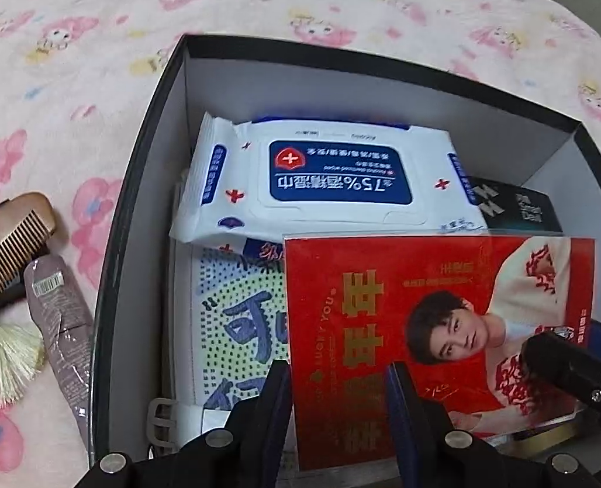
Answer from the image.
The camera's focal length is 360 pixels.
estimated depth of the open box located at (151, 145): 0.140 m
the point at (467, 269) z-depth: 0.123 m
estimated depth of the point at (435, 284): 0.121 m
depth reading for the point at (114, 130): 0.244 m
the point at (180, 362) z distance from camera: 0.153 m
the point at (368, 38) range from camera: 0.376 m
line length the point at (467, 269) to the open box located at (151, 145): 0.137 m
